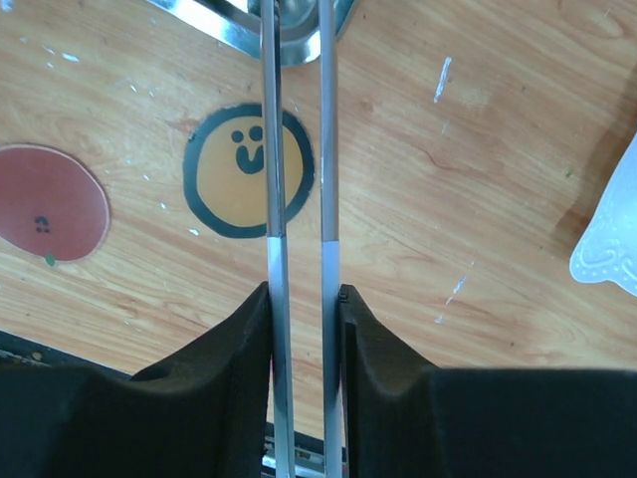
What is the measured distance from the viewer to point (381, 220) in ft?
0.954

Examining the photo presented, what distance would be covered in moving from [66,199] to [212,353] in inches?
9.90

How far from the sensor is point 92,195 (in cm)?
28.3

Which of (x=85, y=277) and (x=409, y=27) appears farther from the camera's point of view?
(x=85, y=277)

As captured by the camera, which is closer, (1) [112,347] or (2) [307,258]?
(2) [307,258]

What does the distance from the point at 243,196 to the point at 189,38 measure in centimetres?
9.9

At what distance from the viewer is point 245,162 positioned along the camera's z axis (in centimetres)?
27.4

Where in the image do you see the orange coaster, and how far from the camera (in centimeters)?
(227, 184), 28.0 centimeters

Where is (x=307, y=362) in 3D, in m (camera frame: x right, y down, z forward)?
(-0.009, 0.097, 0.337)

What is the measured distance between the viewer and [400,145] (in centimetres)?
27.1

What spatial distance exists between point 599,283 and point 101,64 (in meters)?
0.367

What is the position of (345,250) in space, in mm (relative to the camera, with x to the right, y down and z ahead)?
(19, 8, 300)

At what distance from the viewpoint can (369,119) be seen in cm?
26.5

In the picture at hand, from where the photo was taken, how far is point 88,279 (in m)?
0.308

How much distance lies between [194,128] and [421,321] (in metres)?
0.210

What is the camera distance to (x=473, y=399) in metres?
0.033

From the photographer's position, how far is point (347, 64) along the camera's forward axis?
0.253 meters

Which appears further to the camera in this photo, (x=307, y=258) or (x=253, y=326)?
(x=307, y=258)
